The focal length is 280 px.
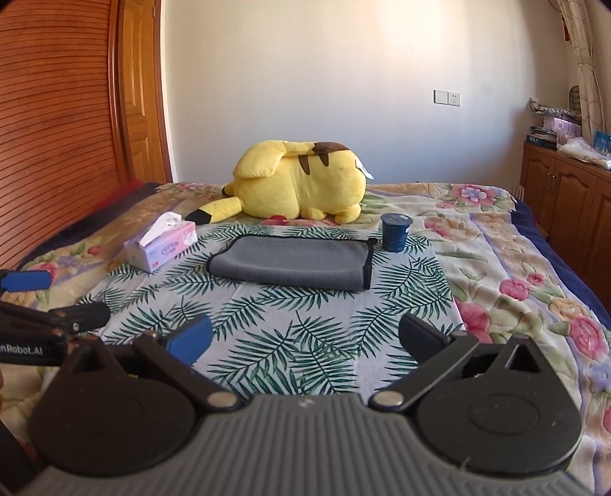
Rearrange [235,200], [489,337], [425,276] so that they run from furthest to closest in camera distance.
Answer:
[235,200] → [425,276] → [489,337]

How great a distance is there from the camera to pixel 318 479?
0.035 m

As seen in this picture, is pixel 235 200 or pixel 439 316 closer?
pixel 439 316

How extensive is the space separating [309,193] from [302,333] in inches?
18.95

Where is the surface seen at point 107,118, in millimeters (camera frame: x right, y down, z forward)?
(-757, -501, 787)

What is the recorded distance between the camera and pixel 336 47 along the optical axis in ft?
4.562

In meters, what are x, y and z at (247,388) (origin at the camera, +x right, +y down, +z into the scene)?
(-0.067, 0.156, 0.288)

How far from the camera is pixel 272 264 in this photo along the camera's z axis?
52.3 centimetres

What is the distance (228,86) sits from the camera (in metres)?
1.620

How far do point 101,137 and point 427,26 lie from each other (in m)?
1.811

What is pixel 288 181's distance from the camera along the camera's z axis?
30.35 inches

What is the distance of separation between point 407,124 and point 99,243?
167.2 centimetres

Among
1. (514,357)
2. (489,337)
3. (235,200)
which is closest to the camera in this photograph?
(514,357)

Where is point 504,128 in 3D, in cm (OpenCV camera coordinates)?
(127.0, -78.5, 136.5)

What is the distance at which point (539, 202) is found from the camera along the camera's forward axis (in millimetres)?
1249

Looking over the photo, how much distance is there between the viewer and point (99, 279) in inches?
20.52

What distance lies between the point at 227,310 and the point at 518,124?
1.974 m

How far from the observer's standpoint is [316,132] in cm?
168.2

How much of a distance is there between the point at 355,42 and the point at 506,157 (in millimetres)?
1209

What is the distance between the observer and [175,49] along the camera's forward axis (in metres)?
1.515

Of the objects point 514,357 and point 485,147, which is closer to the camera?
point 514,357

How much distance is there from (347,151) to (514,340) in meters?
0.771
